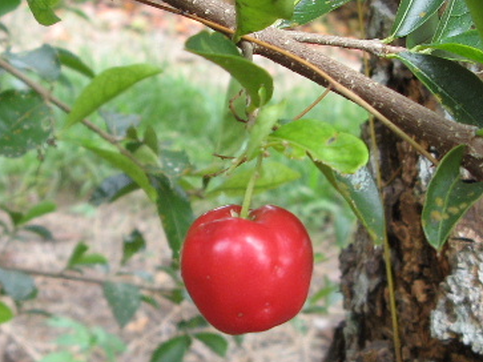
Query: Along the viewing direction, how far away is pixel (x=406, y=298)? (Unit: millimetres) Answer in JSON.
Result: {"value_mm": 310}
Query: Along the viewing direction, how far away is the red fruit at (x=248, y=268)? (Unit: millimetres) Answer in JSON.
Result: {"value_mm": 228}
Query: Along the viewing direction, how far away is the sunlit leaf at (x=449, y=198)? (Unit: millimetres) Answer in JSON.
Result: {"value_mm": 213}
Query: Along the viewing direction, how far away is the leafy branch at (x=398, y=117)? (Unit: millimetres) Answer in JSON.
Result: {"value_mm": 215}
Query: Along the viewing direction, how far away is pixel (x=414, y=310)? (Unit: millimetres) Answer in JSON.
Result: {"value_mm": 308}
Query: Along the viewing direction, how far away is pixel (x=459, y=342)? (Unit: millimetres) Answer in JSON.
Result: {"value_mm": 290}
